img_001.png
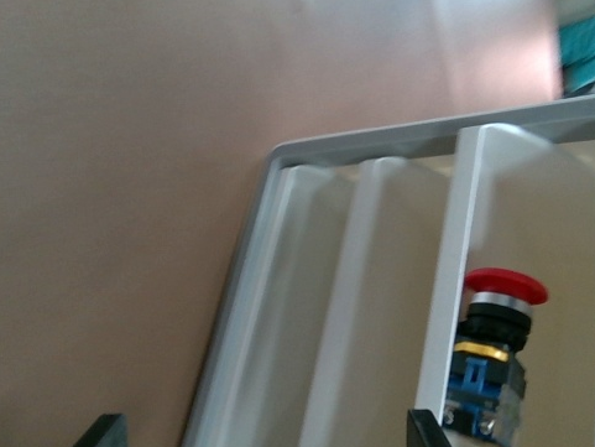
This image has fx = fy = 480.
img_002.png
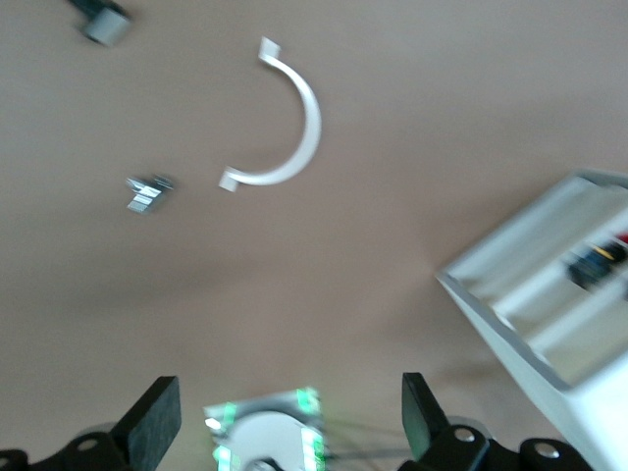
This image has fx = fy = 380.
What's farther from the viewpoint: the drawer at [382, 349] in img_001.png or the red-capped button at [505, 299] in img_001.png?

The drawer.

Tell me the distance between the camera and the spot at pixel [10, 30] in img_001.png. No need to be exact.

21 cm.

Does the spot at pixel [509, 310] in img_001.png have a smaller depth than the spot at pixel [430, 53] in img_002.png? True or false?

True.

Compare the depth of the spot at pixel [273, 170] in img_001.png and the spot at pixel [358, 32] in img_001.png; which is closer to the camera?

The spot at pixel [273, 170] in img_001.png.

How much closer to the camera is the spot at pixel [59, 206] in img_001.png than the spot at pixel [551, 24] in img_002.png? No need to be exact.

28 cm.

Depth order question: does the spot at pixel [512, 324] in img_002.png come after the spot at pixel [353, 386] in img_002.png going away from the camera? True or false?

False.

